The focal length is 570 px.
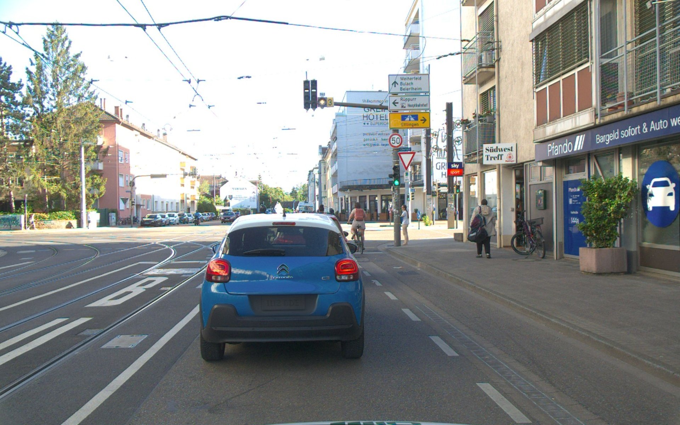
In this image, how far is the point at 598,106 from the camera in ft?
38.5

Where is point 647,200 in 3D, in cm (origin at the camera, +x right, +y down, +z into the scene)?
(594, -15, 1124)

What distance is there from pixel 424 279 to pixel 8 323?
8.10 metres

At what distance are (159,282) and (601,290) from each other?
28.5 ft

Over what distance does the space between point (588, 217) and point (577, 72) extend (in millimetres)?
3175

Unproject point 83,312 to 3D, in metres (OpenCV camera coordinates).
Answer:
(-4.03, 1.52, 8.80)

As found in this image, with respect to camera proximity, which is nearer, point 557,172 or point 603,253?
point 603,253

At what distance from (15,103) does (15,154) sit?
39.0 feet

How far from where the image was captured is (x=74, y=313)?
8705mm

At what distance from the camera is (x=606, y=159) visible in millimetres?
12568

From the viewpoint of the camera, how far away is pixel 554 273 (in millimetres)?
11876

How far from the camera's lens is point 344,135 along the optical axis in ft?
243

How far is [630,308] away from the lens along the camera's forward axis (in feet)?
25.8

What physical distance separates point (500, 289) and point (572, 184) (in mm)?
5414

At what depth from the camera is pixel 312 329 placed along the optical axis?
18.1 feet

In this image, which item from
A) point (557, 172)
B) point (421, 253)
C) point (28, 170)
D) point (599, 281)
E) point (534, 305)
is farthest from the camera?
point (28, 170)

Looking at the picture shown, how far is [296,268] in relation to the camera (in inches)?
220

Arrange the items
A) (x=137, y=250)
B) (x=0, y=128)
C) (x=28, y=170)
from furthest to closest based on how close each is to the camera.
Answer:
(x=28, y=170) → (x=0, y=128) → (x=137, y=250)

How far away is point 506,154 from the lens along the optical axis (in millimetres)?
17665

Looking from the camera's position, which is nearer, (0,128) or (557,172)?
(557,172)

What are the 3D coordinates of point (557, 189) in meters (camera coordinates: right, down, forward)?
(5.50, -0.49, 14.82)

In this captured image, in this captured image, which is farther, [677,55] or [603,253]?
[603,253]

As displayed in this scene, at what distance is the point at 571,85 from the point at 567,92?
0.79 feet
